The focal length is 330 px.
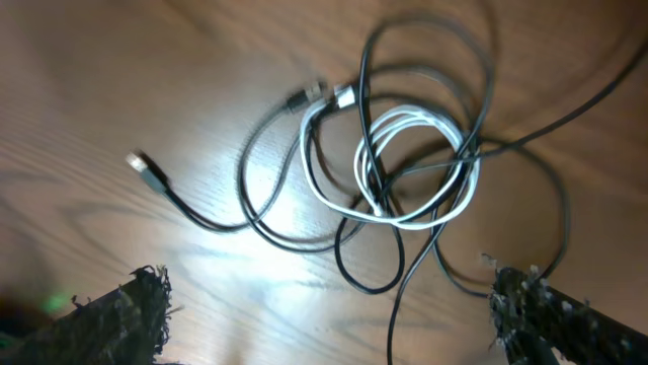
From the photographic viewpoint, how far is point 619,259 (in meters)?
0.297

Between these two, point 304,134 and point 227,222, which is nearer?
point 304,134

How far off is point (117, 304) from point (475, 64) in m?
0.277

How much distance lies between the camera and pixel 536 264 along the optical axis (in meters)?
0.307

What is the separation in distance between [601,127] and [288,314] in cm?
33.5

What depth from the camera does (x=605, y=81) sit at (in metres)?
0.253

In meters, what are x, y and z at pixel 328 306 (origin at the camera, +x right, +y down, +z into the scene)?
(0.008, 0.131, 0.343)

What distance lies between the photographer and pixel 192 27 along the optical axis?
0.269 metres

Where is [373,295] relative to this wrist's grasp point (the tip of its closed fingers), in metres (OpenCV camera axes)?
(0.053, 0.082, 0.239)

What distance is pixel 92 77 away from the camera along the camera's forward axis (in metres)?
0.290

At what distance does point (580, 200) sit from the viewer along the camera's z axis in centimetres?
28.4

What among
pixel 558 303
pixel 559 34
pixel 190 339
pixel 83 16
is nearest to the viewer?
pixel 558 303

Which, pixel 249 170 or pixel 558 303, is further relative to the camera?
pixel 249 170

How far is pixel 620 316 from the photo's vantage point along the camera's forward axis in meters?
0.315

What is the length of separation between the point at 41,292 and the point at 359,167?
39.3 centimetres

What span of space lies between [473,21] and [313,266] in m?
0.254

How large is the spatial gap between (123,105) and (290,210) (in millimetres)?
179

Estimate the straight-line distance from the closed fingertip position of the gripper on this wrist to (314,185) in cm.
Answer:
20.6

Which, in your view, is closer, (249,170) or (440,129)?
(440,129)

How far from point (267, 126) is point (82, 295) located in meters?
0.299

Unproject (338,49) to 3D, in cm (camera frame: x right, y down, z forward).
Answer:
(1.4, -10.6, 26.4)

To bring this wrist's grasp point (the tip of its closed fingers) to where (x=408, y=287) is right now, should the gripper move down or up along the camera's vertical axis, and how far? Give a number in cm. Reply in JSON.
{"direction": "down", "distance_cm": 7.1}

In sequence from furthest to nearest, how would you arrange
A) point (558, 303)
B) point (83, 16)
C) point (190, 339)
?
point (190, 339) > point (83, 16) > point (558, 303)

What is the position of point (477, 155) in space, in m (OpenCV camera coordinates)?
(0.131, -0.021, 0.273)

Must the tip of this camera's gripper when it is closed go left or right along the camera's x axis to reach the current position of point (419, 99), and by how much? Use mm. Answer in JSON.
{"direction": "right", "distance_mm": 82}

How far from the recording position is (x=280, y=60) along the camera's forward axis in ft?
0.889

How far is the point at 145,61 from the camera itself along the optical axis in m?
0.281
